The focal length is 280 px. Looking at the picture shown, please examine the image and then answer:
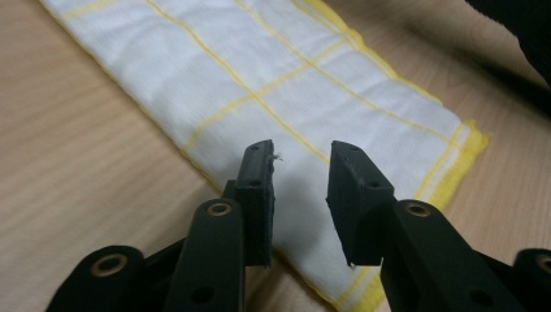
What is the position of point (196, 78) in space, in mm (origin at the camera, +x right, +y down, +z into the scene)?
(-37, -37, 133)

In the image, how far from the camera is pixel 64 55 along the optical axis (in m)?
0.13

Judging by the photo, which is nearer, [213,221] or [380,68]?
[213,221]

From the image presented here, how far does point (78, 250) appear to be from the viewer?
0.09 meters

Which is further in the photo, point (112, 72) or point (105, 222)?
point (112, 72)

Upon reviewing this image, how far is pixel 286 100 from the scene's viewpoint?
0.494ft

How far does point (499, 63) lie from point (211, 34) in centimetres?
23.3

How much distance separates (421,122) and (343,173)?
0.09 m

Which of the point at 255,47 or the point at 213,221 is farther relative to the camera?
the point at 255,47

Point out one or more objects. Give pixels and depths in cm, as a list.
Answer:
- cloth (273, 72): 15.8 cm

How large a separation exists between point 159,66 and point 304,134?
7.5cm

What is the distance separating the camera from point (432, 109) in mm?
154

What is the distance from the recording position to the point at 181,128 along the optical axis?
123 millimetres

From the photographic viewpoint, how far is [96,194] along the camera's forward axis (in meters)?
0.10

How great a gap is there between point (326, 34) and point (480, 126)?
0.12 metres

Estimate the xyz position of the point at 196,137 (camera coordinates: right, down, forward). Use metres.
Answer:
(-0.035, -0.008, 0.124)

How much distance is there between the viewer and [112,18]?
13.9 cm

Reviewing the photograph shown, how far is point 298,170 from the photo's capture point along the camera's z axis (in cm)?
13.0
